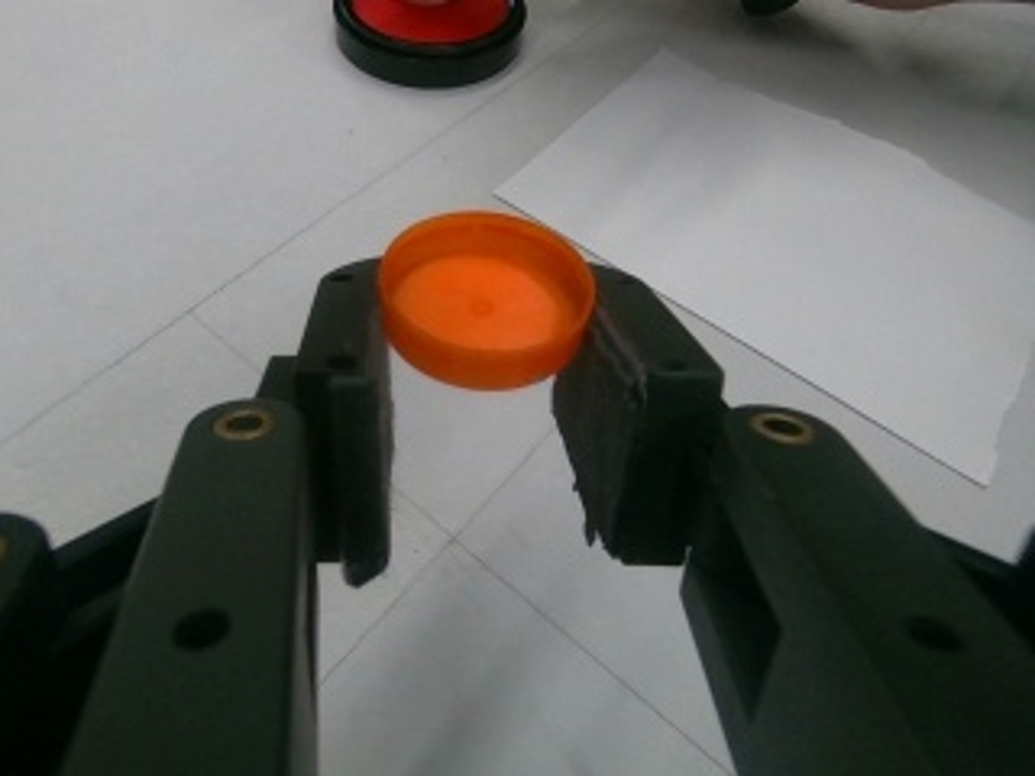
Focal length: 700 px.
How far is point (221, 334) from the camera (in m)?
0.182
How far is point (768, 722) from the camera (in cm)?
6.6
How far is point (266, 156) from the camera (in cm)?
22.0
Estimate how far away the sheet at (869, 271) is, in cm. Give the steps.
True size ~ 14.6 cm
Endpoints: (595, 108), (1023, 363)
Size in the image = sqrt((1023 - 595)**2 + (363 - 108)**2) = 498 px
Depth = focal length * true size / size in the image = 700 * 14.6 / 498 = 20.5 cm
